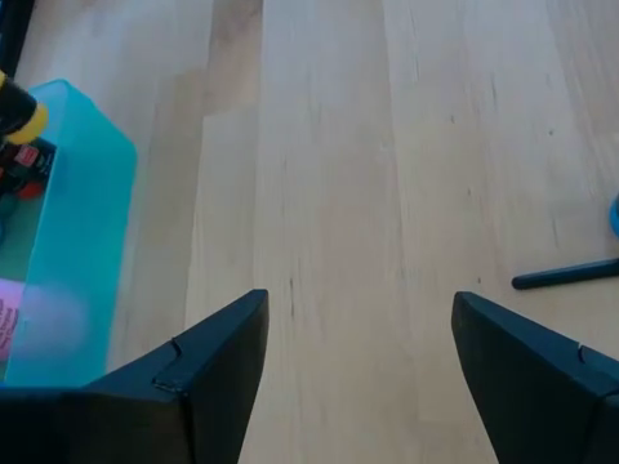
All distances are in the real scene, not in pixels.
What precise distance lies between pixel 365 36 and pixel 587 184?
0.167 m

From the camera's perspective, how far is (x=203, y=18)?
1.151ft

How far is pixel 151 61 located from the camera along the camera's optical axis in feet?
1.176

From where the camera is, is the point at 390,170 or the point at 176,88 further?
the point at 176,88

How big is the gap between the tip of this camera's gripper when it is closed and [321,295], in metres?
0.127

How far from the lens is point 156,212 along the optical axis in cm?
30.2

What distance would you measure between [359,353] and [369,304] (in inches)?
1.03

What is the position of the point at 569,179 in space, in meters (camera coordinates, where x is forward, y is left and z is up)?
(0.204, -0.130, 0.026)

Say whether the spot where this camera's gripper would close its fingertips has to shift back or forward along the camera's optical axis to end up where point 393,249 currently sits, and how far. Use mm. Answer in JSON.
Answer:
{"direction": "forward", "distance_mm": 118}

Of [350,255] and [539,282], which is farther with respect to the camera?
[350,255]

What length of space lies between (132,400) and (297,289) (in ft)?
0.647

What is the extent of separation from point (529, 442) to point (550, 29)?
0.242 meters

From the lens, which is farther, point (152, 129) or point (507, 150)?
point (152, 129)

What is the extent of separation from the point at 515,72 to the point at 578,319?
0.453 feet

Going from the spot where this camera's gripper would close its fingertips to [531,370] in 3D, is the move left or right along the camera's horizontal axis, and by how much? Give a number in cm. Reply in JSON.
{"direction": "right", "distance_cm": 2.6}

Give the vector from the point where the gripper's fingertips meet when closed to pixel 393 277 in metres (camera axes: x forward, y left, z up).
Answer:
(0.113, -0.032, -0.004)

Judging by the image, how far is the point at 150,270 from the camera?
288mm

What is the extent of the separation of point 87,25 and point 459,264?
42.1 centimetres

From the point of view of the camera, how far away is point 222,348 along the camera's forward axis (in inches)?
2.85

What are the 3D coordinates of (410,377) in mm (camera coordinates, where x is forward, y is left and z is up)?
(204, -50, -72)

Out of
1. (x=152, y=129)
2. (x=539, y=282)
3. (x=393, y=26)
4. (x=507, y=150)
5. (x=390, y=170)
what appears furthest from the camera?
(x=152, y=129)

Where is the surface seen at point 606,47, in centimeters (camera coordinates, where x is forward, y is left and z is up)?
(21.7, -15.9, 9.9)

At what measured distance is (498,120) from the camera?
0.746 ft

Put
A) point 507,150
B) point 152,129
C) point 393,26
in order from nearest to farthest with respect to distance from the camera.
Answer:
point 507,150 → point 393,26 → point 152,129

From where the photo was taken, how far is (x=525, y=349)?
2.87 inches

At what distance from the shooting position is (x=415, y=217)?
8.97 inches

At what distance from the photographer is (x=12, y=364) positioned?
0.216 meters
